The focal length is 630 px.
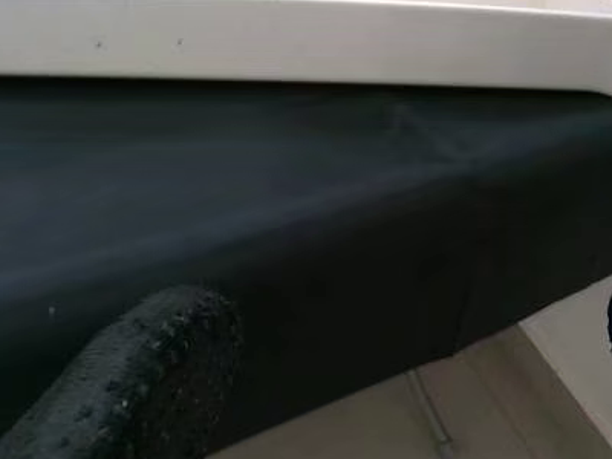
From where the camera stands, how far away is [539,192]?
23.6 centimetres

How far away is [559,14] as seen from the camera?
23.7 cm

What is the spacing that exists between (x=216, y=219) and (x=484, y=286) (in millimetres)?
118

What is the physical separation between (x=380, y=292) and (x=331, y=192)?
0.044 meters

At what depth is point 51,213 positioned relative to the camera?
0.195 metres

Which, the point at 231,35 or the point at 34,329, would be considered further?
the point at 231,35

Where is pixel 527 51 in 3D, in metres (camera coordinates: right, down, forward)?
(0.088, -0.071, 0.243)

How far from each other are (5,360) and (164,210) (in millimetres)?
58

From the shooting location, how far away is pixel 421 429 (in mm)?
848

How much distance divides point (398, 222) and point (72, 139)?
0.112 m

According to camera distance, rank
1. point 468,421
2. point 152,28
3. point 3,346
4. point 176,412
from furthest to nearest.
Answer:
point 468,421, point 152,28, point 3,346, point 176,412

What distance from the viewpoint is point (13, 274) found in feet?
0.586

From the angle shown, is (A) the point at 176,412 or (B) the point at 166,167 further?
(B) the point at 166,167

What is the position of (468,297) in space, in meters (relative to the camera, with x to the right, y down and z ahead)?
(0.067, 0.028, 0.251)

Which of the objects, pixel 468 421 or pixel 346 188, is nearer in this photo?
pixel 346 188

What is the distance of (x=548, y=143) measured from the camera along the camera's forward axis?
0.775 feet

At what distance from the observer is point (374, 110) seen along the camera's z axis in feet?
0.790

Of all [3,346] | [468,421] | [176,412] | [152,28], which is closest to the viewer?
[176,412]

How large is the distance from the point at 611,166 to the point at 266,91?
144 mm

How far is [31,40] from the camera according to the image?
0.751 ft

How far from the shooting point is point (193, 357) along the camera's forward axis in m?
0.082

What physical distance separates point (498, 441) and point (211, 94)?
0.745 metres

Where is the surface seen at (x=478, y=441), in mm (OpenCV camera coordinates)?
(238, 295, 835)
